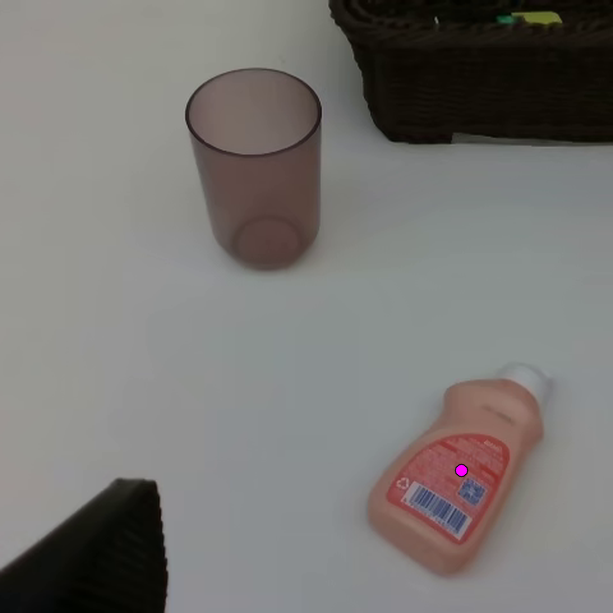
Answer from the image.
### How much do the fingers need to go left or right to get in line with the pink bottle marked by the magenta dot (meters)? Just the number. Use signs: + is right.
0.039

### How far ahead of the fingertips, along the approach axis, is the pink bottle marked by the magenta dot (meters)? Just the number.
0.203

